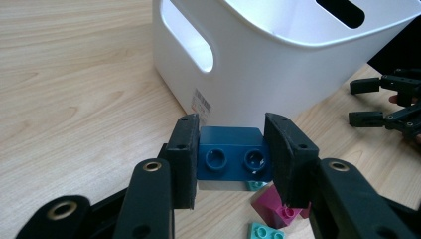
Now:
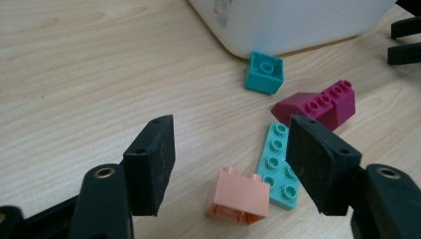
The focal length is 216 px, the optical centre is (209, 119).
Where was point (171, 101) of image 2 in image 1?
hidden
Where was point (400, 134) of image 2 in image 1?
hidden
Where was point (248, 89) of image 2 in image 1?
[229, 180]
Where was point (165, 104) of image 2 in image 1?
hidden
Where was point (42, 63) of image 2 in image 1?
[15, 187]
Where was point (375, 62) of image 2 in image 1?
[339, 124]
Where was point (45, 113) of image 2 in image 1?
out of view
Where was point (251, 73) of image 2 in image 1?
hidden
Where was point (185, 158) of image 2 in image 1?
out of view
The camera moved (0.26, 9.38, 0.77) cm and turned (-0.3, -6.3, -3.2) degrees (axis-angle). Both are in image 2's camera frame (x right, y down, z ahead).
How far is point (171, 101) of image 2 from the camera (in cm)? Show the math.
Same point in image 1: hidden, so can't triangulate
Estimated depth: about 18.6 cm
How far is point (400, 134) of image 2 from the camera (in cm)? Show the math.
Same point in image 1: hidden, so can't triangulate
Estimated depth: about 21.8 cm
